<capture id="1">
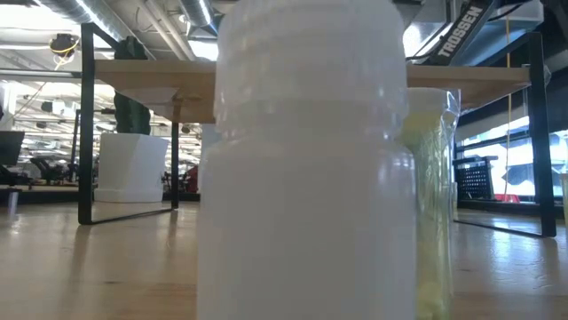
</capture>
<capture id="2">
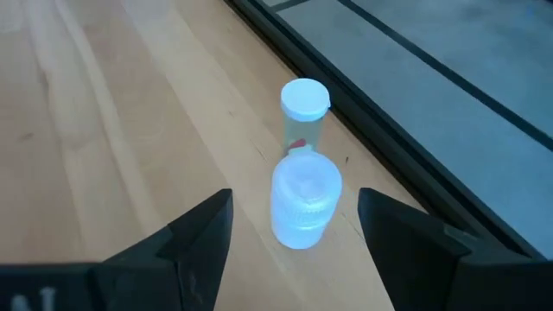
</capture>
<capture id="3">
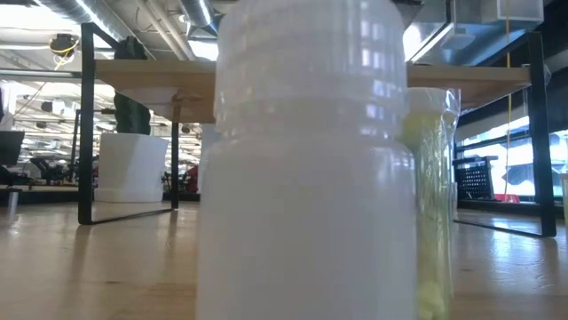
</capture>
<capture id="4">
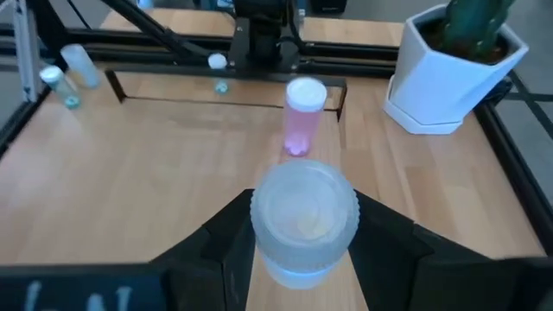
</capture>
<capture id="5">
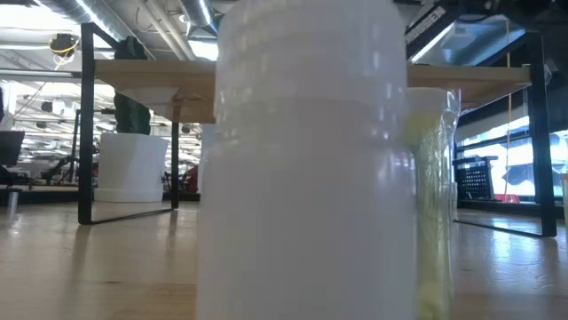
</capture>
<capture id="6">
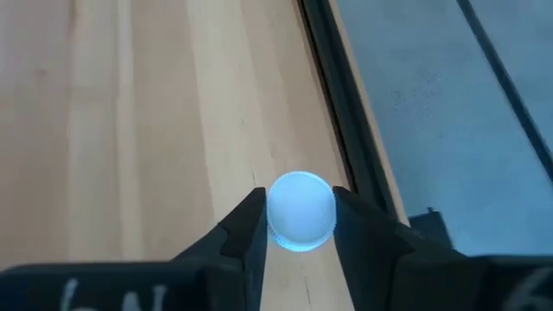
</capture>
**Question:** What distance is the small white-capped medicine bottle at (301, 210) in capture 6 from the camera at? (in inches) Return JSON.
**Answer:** {"answer_in": 3.8}

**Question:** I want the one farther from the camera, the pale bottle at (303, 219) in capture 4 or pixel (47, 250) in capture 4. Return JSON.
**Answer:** {"answer": "pixel (47, 250) in capture 4"}

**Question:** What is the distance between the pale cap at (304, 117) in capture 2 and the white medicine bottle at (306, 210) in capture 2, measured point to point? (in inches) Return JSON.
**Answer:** {"answer_in": 2.0}

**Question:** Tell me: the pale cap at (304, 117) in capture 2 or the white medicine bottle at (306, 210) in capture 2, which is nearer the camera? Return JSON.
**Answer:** {"answer": "white medicine bottle"}

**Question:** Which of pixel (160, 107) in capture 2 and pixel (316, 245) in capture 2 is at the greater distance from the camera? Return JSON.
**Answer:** {"answer": "pixel (160, 107) in capture 2"}

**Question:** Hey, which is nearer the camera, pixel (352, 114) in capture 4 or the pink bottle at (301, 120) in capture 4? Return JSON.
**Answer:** {"answer": "pink bottle at (301, 120) in capture 4"}

